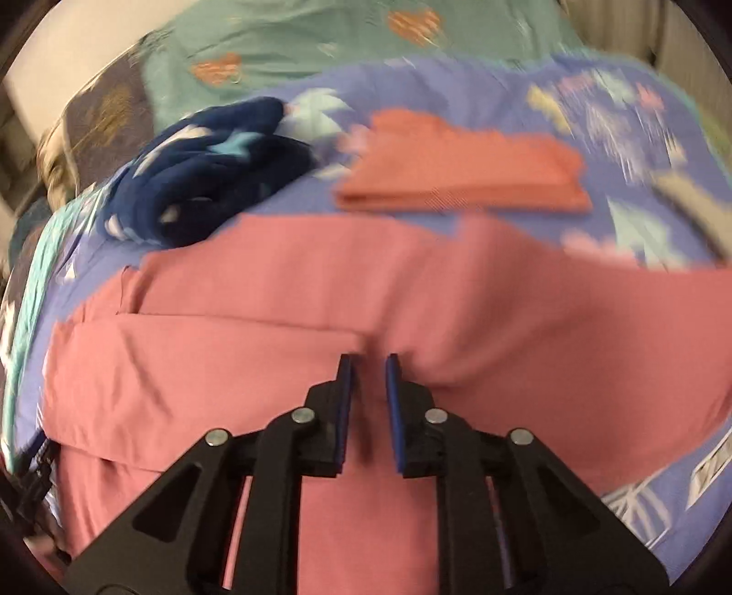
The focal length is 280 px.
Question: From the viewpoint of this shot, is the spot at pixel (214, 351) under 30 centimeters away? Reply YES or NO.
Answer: YES.

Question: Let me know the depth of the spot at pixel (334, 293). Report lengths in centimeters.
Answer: 14.7 centimeters.

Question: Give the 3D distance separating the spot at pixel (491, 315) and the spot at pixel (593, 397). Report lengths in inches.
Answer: 2.8 inches.

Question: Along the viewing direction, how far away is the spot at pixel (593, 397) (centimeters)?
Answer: 9.4 centimeters.

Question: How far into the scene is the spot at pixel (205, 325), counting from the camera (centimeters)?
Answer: 15.4 centimeters.

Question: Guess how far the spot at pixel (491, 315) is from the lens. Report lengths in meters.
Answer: 0.116 meters.

